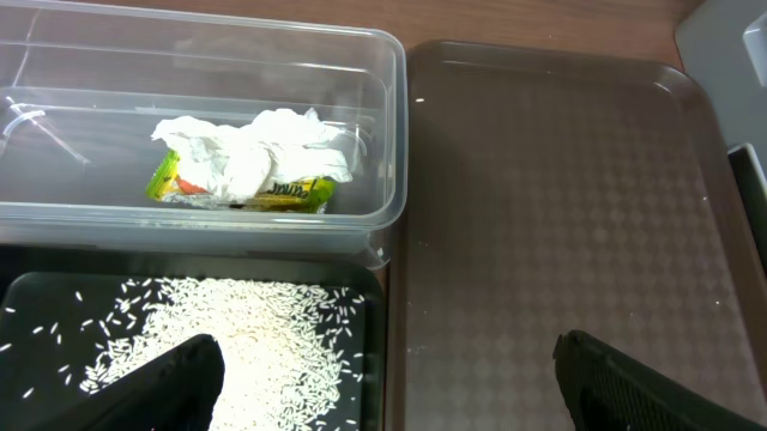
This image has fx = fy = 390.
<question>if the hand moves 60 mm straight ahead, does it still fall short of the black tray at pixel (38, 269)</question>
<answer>Yes</answer>
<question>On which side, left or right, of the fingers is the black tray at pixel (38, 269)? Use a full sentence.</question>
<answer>Relative to the end effector, the black tray at pixel (38, 269) falls on the left.</answer>
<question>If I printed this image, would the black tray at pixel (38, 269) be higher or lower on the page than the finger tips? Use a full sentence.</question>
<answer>The black tray at pixel (38, 269) is higher in the image.</answer>
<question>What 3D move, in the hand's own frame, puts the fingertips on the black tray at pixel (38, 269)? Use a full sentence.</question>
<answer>Move the gripper 242 mm to the left, 80 mm down and 153 mm forward.</answer>
